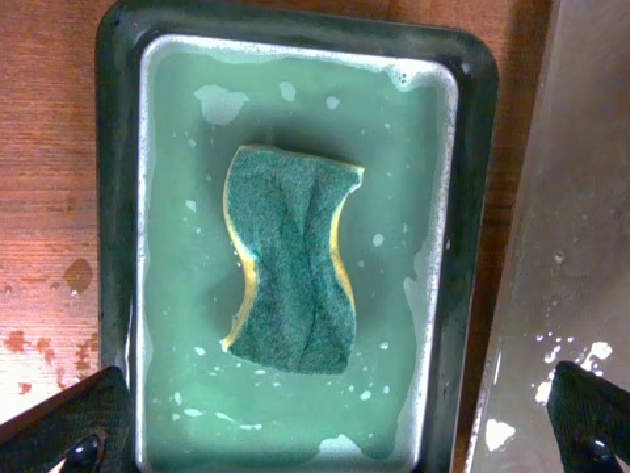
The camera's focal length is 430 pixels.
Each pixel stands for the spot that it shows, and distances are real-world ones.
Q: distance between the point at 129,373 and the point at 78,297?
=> 53 millimeters.
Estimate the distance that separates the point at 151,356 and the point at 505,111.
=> 254 millimeters.
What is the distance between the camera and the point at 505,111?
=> 247 millimeters.
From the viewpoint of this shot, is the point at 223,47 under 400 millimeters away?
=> Yes.
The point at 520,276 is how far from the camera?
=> 262 millimeters.
